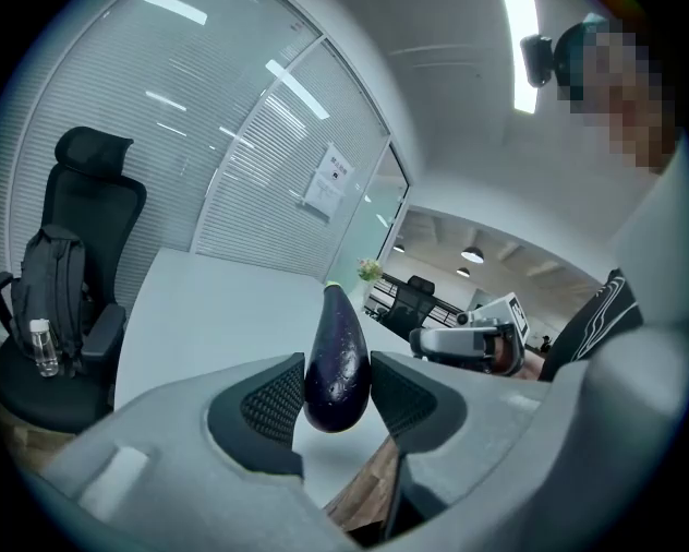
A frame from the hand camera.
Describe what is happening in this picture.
A gripper is holding a dark purple eggplant above a white table, with a glass partition and a black chair in the background.
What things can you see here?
I can see an eggplant, a gripper, a white table, black office chairs, a backpack, a clear bottle, a glass partition and ceiling lights.
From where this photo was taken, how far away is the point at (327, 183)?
1.14 m
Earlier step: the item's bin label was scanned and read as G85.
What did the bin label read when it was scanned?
The bin label read G85.
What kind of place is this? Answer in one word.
Office
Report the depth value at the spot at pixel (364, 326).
0.80 m
